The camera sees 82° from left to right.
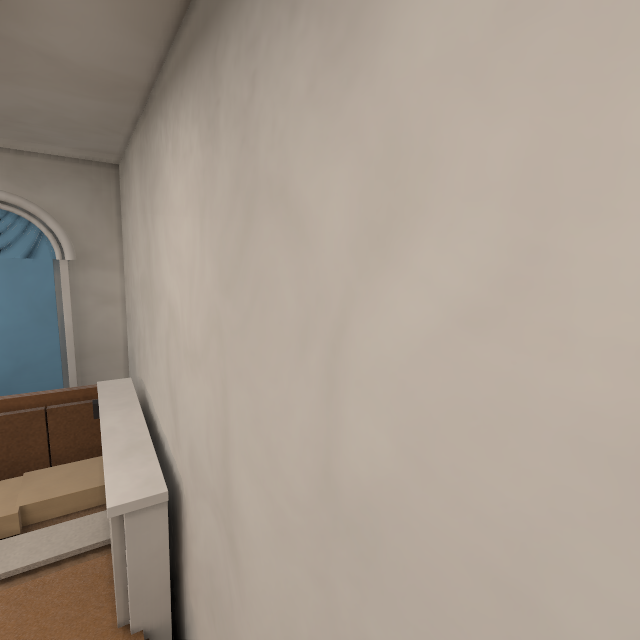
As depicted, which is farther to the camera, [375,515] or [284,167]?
[284,167]

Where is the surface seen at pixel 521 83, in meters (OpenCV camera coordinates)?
(0.132, -0.154, 0.240)

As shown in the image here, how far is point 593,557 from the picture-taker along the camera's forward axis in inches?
8.66

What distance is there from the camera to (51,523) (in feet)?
6.328

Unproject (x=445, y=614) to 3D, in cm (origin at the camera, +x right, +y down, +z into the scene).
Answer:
(10.9, 25.7, 32.0)

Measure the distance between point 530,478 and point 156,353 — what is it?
5.623 ft

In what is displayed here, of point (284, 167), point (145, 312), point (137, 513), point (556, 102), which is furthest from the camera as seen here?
point (145, 312)

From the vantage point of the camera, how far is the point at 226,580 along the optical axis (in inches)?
35.90

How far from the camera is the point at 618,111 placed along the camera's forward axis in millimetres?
198

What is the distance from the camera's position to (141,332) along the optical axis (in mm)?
2177

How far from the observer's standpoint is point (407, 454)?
0.348 m

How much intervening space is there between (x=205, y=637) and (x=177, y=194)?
1.390 meters

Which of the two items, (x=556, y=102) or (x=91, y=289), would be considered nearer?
(x=556, y=102)

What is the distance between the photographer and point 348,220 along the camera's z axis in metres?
0.405

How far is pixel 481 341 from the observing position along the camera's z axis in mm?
275

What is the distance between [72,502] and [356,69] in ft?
8.059

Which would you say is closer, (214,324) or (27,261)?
(214,324)

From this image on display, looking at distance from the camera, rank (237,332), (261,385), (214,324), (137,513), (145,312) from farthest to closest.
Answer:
(145,312)
(137,513)
(214,324)
(237,332)
(261,385)

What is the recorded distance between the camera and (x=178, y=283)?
119.5 cm

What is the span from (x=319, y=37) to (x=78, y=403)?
2582 mm

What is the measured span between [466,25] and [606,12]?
0.325 feet

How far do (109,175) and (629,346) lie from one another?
334.6 cm

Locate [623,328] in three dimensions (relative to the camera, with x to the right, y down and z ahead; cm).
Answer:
(16.6, 0.5, 20.1)
